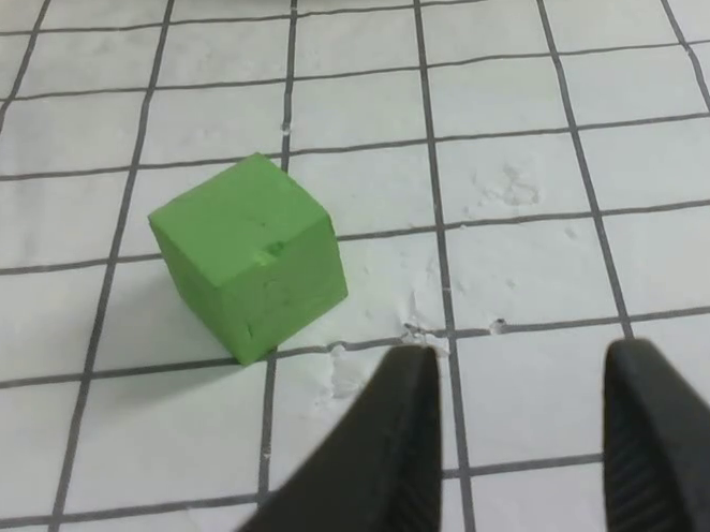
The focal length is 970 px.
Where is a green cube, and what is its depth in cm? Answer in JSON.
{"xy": [242, 230], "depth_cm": 24.3}
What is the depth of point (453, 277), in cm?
27.6
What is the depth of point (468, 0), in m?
0.379
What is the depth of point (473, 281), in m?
0.275
